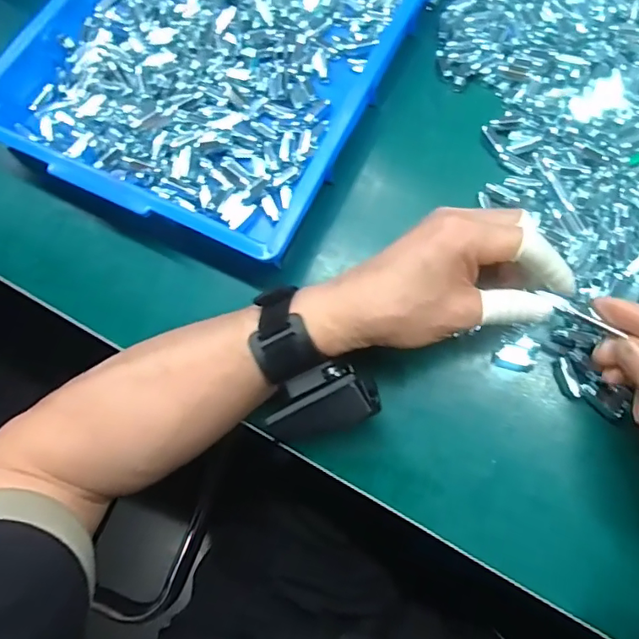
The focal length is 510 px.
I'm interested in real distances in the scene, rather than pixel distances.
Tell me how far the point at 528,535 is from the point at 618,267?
7.54 inches

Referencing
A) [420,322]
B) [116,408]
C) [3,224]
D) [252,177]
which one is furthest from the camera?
[3,224]

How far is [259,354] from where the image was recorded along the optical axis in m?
0.313

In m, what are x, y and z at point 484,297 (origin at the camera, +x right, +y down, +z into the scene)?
(0.101, -0.013, 0.301)

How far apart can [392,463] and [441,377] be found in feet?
0.218

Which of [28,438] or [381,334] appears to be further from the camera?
[28,438]

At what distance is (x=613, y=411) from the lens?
331 millimetres

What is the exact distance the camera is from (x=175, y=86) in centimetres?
42.2

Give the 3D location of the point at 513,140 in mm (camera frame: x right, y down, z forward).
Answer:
(157, -143, 383)

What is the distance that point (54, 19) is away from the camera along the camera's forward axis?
17.11 inches

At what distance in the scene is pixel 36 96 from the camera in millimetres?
456

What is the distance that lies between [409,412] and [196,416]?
0.142 metres

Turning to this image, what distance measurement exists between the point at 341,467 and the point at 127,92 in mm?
335

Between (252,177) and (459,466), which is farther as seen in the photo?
(252,177)

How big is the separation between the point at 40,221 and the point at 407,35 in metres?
0.348

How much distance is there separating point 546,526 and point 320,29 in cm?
43.1

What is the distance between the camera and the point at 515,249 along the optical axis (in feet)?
0.923

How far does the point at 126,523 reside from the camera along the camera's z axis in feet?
3.356

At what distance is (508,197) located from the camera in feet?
1.236

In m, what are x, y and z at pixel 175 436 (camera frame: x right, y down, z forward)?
(-0.084, 0.069, 0.331)

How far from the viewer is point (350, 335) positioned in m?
0.305

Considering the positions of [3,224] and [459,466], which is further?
[3,224]

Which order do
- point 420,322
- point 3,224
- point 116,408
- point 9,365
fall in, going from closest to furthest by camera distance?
point 420,322, point 116,408, point 3,224, point 9,365
